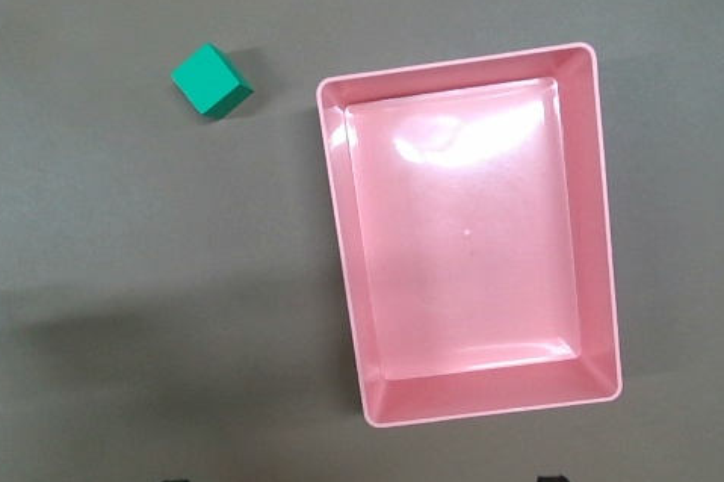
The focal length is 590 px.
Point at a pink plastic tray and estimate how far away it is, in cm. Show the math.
Position in the image: (466, 165)
Edges: (454, 62), (503, 411)
Apparent size = sqrt((503 - 454)**2 + (411 - 62)**2) = 352 px
Real size ~ 32.6 cm
Distance = focal length * real size / apparent size = 590 * 32.6 / 352 = 54.6 cm
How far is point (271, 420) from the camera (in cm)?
66.0
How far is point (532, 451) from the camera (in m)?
0.656
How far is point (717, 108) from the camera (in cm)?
58.8
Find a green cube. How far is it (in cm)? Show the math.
Position in the image: (207, 77)
Edges: (189, 101), (232, 65)
Apparent size = sqrt((232 - 189)**2 + (101 - 65)**2) = 56 px
Real size ~ 5.4 cm
Distance = focal length * real size / apparent size = 590 * 5.4 / 56 = 56.9 cm
